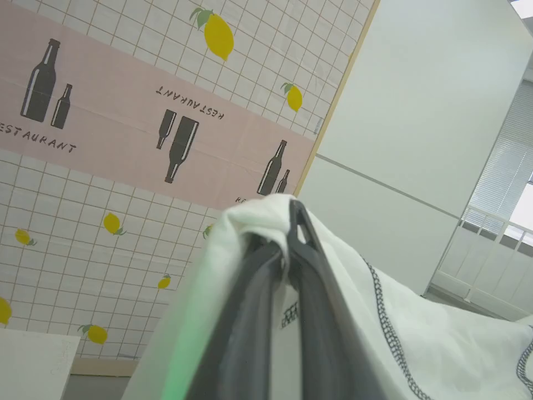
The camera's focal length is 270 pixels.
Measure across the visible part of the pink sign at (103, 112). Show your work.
Actual span ≈ 30.2 cm
Opposite edges: (85, 171), (122, 53)
Span in pixels = √((122 − 85)² + (171 − 53)²) = 124 px
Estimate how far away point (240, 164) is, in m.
0.80
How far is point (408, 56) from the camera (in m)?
0.96
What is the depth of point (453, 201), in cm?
125.9
